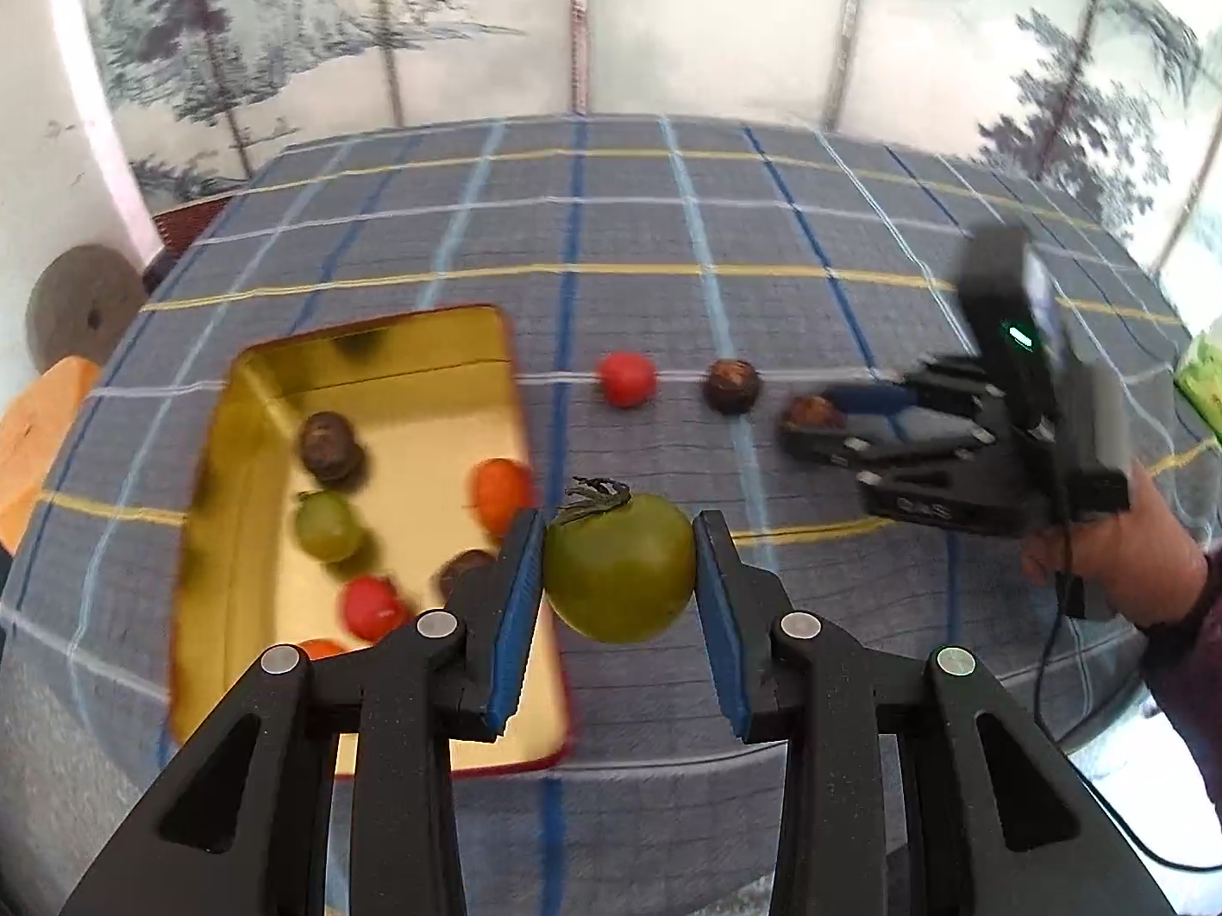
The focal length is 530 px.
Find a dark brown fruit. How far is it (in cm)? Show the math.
Location: (730, 383)
Opposite edges: (705, 373), (757, 399)
Size in the image = √((757 − 705)² + (399 − 373)²) = 58 px
Real size ≈ 3.4 cm
Distance from the camera = focal length × real size ÷ size in the image = 530 × 3.4 ÷ 58 = 31.1 cm
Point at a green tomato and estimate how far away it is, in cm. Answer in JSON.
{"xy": [620, 550], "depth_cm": 10.6}
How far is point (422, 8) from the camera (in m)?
0.846
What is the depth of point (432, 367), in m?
0.317
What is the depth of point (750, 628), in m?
0.080
